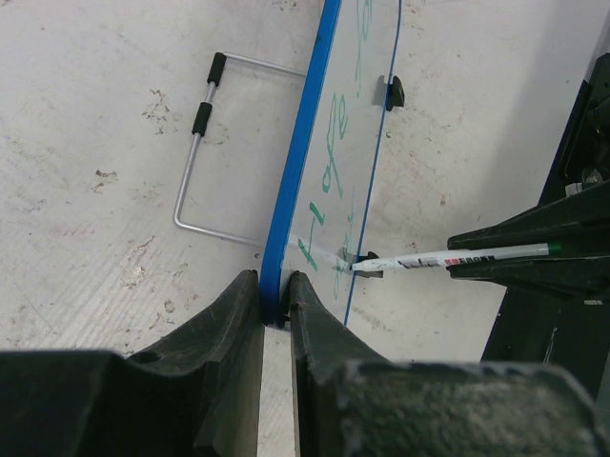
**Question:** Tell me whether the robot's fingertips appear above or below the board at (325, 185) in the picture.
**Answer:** The robot's fingertips appear below the board at (325, 185) in the picture.

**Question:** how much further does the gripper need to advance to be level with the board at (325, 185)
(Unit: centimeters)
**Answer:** That'd be 3.7 centimeters.

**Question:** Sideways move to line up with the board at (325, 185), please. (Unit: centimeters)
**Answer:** 1.9 centimeters to the right or so.

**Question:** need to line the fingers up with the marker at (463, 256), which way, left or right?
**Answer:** It's right for the marker at (463, 256).

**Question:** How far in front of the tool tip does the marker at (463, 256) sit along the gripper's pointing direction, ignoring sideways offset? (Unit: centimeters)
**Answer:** Approximately 7.4 centimeters.

